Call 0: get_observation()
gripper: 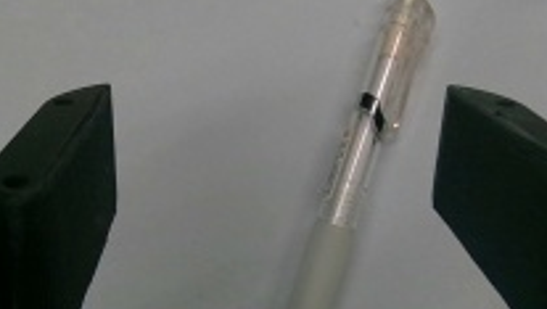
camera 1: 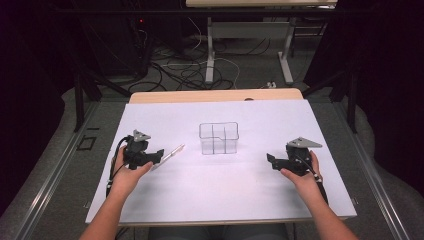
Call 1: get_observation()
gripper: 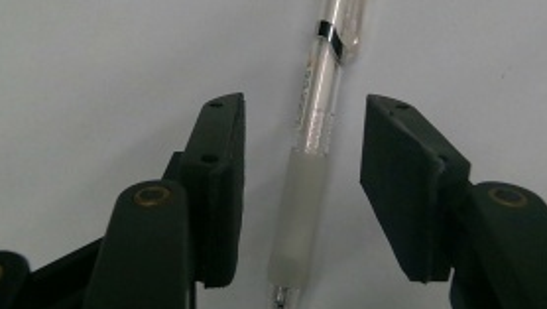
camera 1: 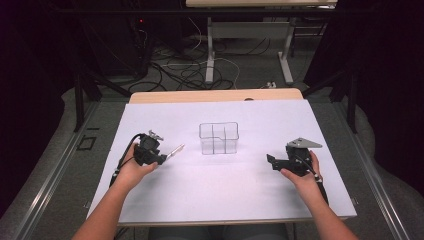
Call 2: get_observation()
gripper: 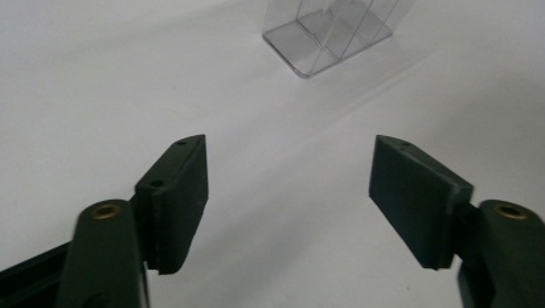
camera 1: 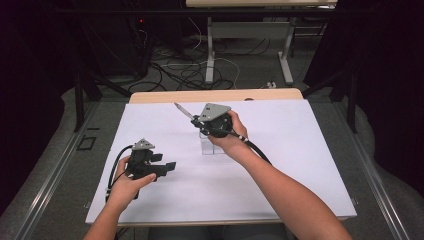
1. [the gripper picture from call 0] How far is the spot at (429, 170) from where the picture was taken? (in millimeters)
178 mm
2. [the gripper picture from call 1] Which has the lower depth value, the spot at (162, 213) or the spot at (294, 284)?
The spot at (162, 213)
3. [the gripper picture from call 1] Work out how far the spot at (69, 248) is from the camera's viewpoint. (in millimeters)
142 mm
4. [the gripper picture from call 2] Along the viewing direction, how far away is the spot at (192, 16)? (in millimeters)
241 mm
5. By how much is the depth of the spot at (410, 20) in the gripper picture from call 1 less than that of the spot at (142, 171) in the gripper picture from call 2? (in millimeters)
30 mm
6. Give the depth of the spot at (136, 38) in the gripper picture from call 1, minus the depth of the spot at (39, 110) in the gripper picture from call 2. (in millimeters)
-27 mm
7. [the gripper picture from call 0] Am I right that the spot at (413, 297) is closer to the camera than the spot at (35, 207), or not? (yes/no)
No
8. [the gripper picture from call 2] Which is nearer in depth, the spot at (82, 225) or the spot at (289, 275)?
The spot at (82, 225)
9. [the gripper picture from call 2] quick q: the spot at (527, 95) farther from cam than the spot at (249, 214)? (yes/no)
Yes
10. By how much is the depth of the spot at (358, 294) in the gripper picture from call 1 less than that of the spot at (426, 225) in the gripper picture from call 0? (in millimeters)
39 mm
